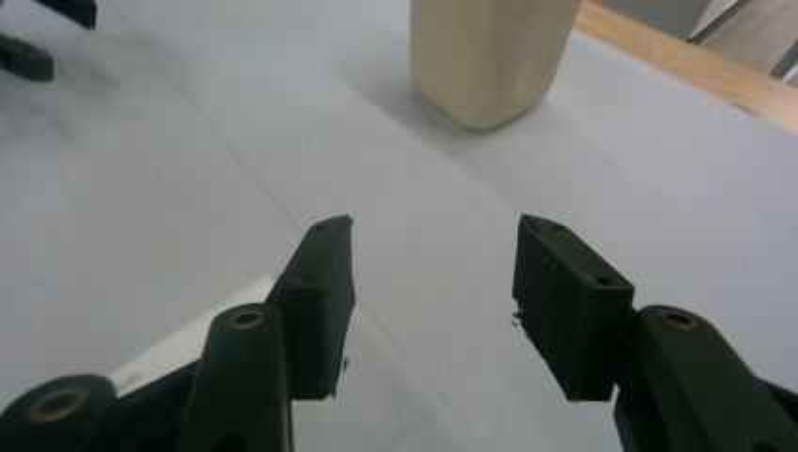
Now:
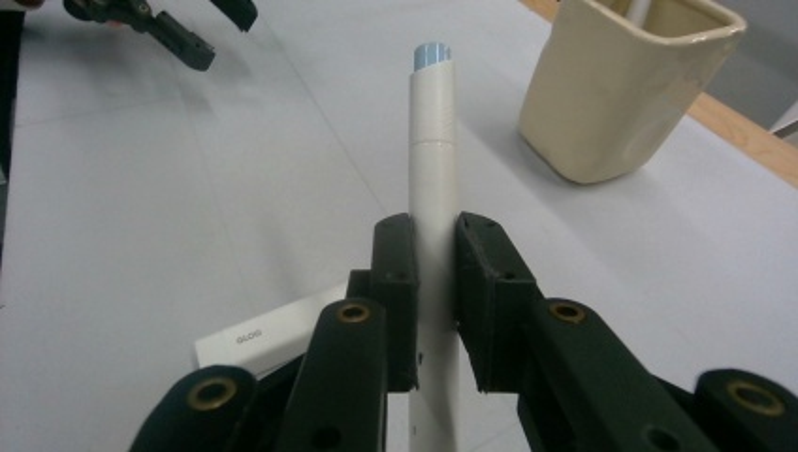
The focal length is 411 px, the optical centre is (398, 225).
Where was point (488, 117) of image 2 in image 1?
[382, 78]
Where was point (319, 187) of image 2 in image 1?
[204, 194]
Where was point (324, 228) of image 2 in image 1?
[215, 238]
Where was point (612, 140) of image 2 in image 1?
[499, 78]
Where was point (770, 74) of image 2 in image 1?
out of view
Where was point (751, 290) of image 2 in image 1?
[664, 203]
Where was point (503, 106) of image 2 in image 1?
[397, 63]
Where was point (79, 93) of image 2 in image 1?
out of view
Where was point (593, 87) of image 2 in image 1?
[465, 25]
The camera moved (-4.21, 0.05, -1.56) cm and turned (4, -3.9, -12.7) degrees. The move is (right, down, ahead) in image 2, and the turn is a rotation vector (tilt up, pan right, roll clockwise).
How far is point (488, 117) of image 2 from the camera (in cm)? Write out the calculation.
Same point in image 1: (382, 78)
Lens distortion: small
Corrected for the turn = (382, 78) rotated by (-4, 3.9, 12.7) degrees = (439, 112)
Parallax in x = 439 - 488 = -49 px
Pixels from centre = 439 - 398 = 41 px
Depth = (focal length · move right - pixels from centre · move ahead) / parallax = (411 · (-4.21) - 41 · (-1.56)) / (-49) = (-1730.31 - (-63.96)) / (-49) = -1666.35 / (-49) = 34.0 cm
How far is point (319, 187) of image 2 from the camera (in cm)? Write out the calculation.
Same point in image 1: (204, 194)
Lens distortion: small
Corrected for the turn = (204, 194) rotated by (-4, 3.9, 12.7) degrees = (246, 186)
Parallax in x = 246 - 319 = -73 px
Pixels from centre = 246 - 398 = -152 px
Depth = (focal length · move right - pixels from centre · move ahead) / parallax = (411 · (-4.21) - (-152) · (-1.56)) / (-73) = (-1730.31 - 237.12) / (-73) = -1967.43 / (-73) = 27.0 cm
